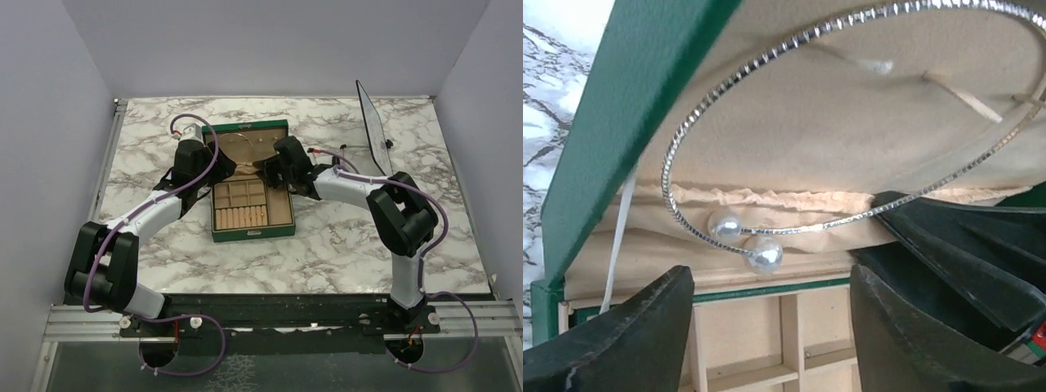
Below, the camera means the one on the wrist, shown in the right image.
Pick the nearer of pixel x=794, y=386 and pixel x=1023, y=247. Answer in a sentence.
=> Pixel x=1023, y=247 is closest.
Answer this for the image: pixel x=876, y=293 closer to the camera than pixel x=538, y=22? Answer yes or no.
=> Yes
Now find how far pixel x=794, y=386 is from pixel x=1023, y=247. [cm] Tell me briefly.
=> Approximately 13 cm.
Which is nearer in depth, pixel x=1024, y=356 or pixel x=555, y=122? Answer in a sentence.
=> It looks like pixel x=1024, y=356 is nearer.
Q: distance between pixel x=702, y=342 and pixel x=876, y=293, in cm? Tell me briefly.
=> ~12 cm
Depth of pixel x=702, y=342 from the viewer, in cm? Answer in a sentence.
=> It's roughly 21 cm from the lens.
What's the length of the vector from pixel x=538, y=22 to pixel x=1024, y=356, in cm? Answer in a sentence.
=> I get 26 cm.
